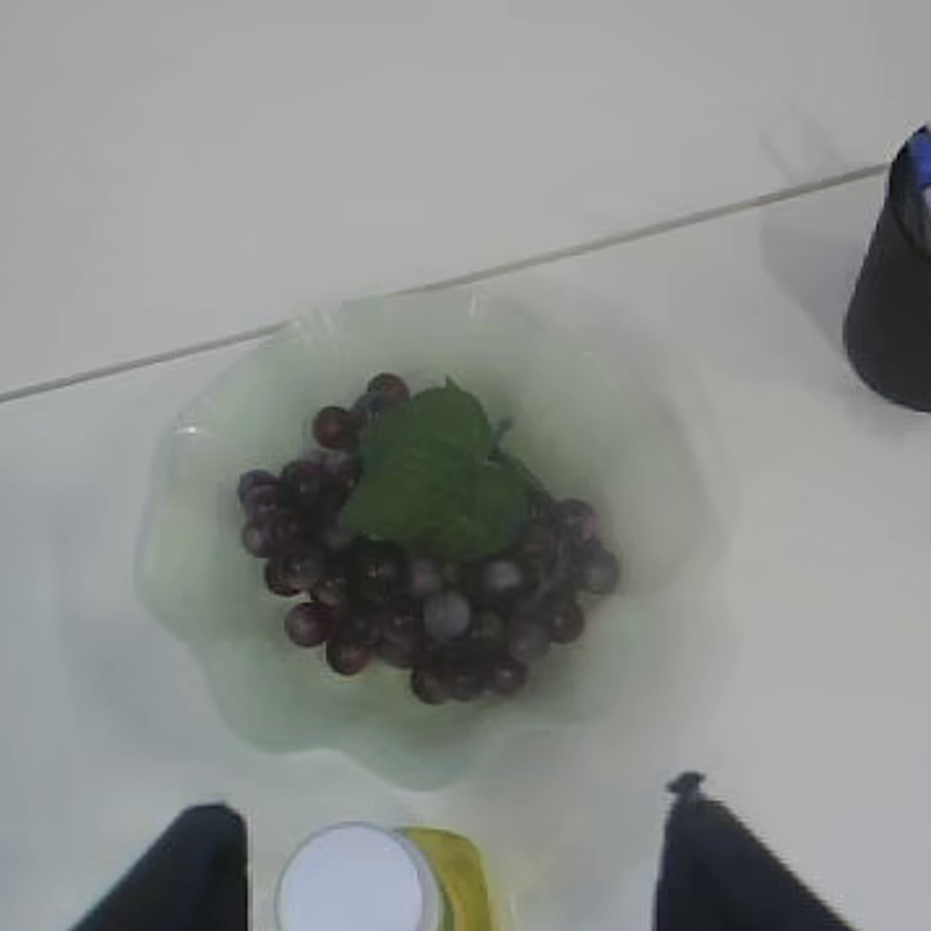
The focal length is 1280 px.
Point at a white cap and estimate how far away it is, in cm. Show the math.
Position in the image: (358, 906)
Endpoints: (277, 908), (442, 908)
Span in pixels = 442 − 277 = 165 px
Real span ≈ 4.1 cm
Distance = focal length × real span ÷ span in pixels = 1280 × 4.1 ÷ 165 = 31.8 cm
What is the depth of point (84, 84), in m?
0.71
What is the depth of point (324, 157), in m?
0.67
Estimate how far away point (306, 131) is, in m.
0.68
